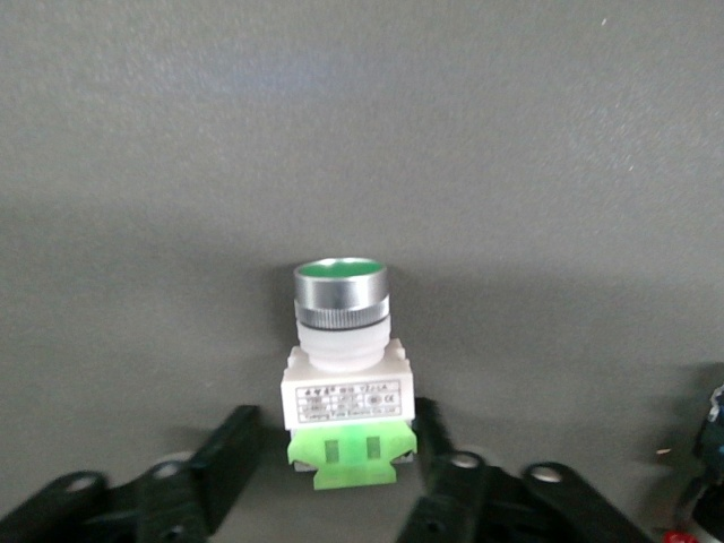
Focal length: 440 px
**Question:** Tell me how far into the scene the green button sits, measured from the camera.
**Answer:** approx. 12.5 cm

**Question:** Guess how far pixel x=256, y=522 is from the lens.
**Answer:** approx. 16.2 cm

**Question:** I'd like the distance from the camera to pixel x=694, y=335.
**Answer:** approx. 15.8 cm

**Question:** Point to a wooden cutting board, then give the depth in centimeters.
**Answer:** not found

